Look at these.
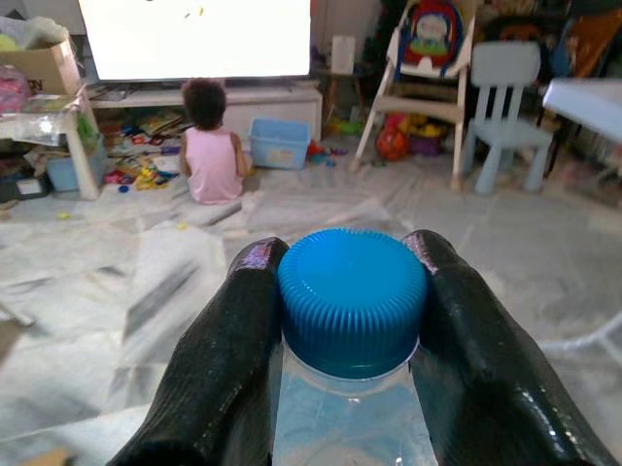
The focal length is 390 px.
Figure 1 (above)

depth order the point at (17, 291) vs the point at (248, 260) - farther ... The point at (17, 291)
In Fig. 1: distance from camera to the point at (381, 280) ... 0.073 m
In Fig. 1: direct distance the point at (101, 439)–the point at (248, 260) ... 1.012 m
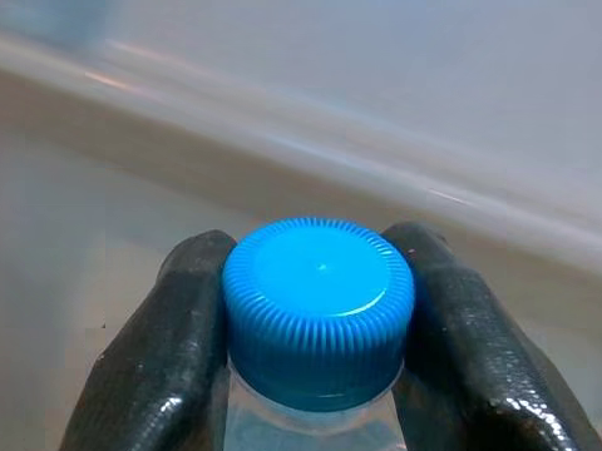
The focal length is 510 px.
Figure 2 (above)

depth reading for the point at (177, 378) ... 0.059 m
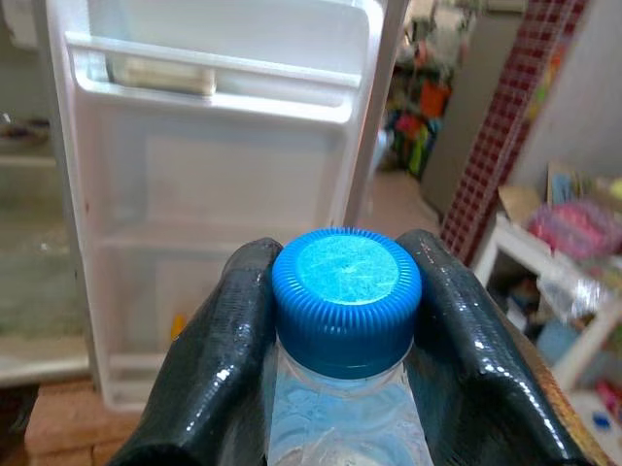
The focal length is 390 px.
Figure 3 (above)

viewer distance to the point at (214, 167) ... 0.548 m
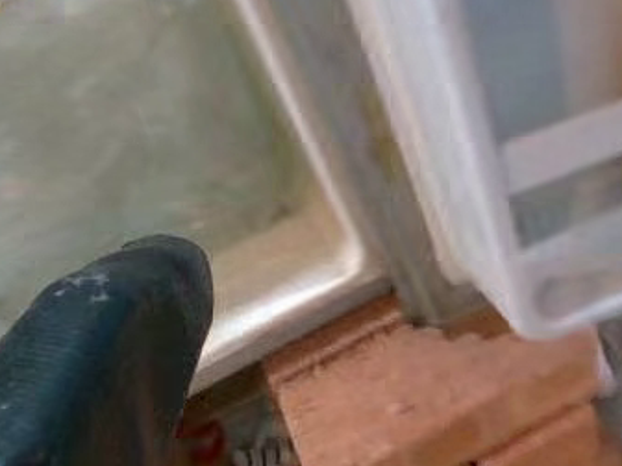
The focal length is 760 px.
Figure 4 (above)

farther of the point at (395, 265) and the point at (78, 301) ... The point at (395, 265)
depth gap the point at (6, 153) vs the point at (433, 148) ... 0.181 m
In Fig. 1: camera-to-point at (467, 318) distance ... 0.064 m
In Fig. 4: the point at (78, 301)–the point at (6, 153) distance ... 0.458 m
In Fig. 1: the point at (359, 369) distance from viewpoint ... 0.071 m
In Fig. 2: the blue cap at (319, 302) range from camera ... 0.073 m
